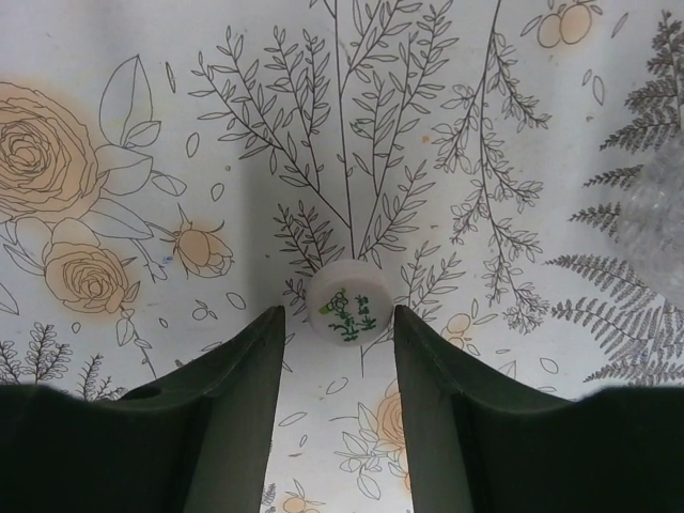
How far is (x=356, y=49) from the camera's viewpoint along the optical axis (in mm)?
118

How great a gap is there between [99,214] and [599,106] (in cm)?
16.2

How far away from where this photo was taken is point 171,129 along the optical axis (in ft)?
0.400

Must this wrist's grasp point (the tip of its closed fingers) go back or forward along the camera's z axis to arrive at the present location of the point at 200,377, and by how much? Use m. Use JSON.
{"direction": "back", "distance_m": 0.066}

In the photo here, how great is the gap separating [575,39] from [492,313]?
96 millimetres

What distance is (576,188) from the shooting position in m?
0.144

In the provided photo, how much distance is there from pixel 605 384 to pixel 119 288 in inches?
8.03

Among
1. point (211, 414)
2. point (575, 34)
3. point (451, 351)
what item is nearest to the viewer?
point (211, 414)

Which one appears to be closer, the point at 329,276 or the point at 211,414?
the point at 211,414

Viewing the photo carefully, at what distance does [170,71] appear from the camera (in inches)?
4.55

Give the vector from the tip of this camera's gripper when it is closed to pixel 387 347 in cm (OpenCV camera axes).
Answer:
(1.9, 1.5, 1.5)

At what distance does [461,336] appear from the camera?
166 mm

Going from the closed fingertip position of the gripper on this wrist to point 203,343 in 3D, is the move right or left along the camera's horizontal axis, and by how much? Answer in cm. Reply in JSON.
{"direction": "left", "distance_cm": 5.0}

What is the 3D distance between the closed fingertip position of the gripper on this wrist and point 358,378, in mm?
36

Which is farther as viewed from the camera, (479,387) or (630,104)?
(630,104)

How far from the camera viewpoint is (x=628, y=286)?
165 millimetres

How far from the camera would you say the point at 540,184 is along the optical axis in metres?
0.142

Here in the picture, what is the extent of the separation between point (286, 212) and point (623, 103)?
11.4cm

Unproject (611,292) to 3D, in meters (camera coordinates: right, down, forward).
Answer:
(0.107, 0.012, 0.165)

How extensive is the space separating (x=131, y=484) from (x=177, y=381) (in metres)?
0.034

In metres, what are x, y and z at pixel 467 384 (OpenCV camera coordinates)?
(0.024, 0.024, 0.080)

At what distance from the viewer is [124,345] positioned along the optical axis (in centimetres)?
15.1

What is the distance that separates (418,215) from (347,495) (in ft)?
0.463

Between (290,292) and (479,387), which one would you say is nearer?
(479,387)

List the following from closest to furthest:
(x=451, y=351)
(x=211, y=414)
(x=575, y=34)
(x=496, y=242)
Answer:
(x=211, y=414), (x=451, y=351), (x=575, y=34), (x=496, y=242)

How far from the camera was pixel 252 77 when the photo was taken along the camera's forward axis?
4.67 inches

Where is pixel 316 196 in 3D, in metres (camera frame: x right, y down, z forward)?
(-0.008, -0.021, 0.135)
